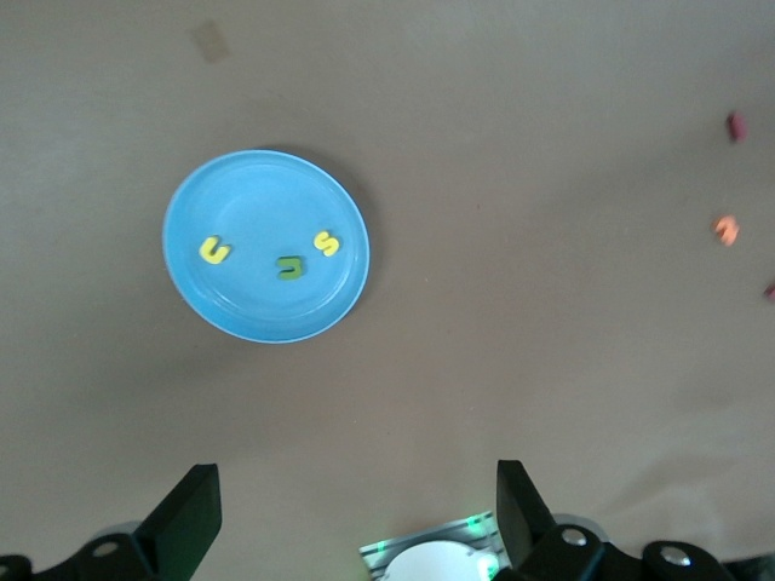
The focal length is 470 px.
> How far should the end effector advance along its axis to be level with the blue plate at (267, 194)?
I'd say 11.9in.
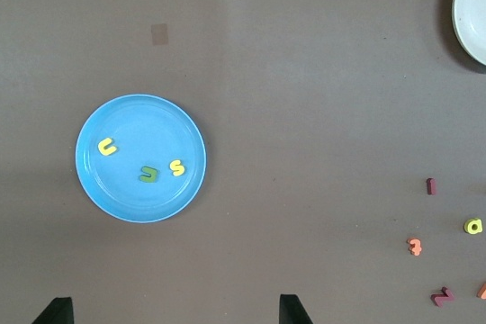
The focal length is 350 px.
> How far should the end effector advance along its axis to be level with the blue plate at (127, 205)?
I'd say 15.5in.
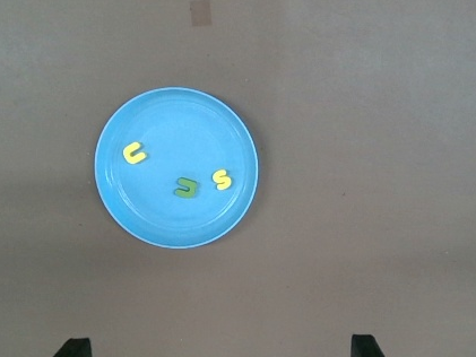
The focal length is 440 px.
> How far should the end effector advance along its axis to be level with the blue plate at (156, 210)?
I'd say 15.6in.
